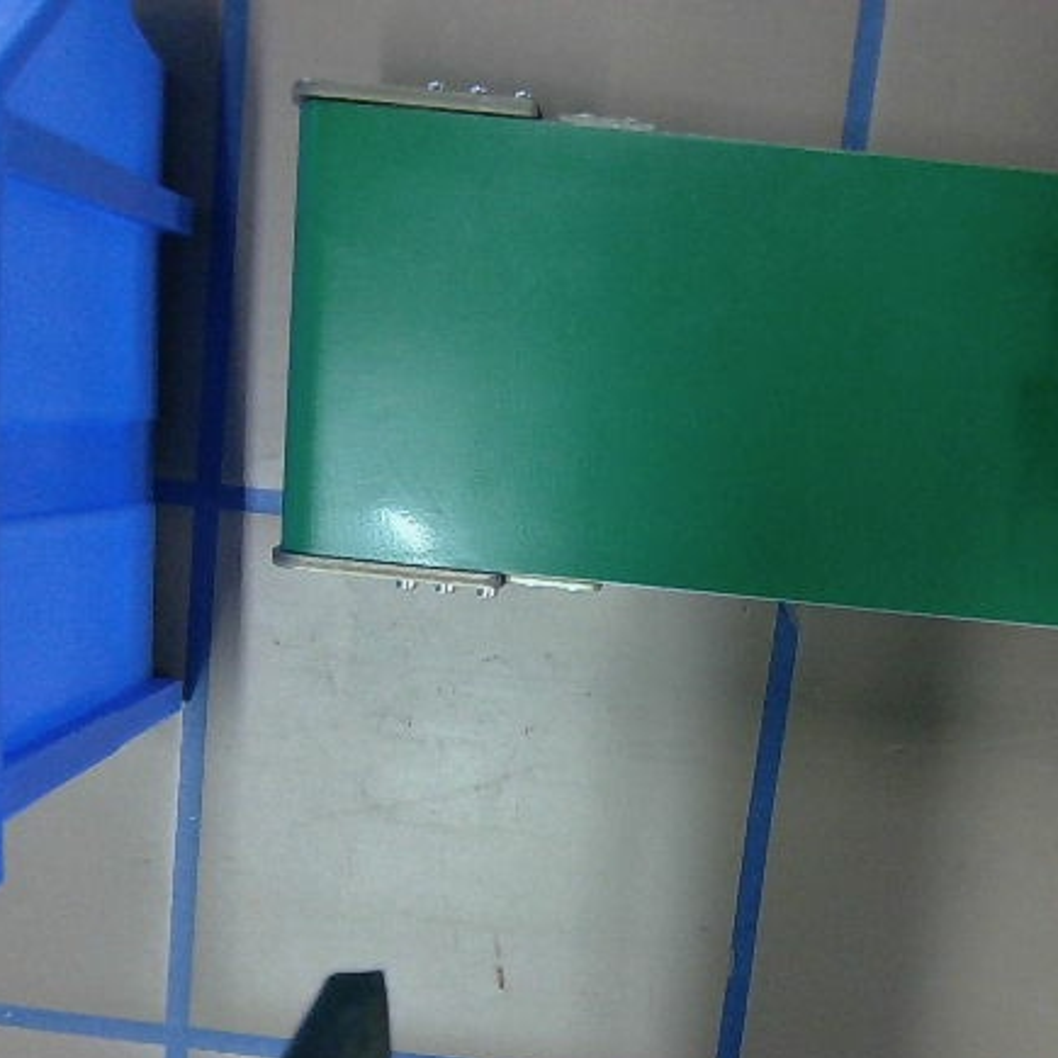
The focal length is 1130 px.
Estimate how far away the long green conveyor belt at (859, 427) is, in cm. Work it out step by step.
Actual size ≈ 14.8 cm
Opposite edges: (843, 603), (885, 158)
Apparent size = √((885 − 843)² + (603 − 158)²) = 447 px
Distance from the camera = focal length × actual size / apparent size = 1130 × 14.8 / 447 = 37.4 cm
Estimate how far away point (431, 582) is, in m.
0.392
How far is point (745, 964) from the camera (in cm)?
48.4
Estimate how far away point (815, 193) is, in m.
0.371
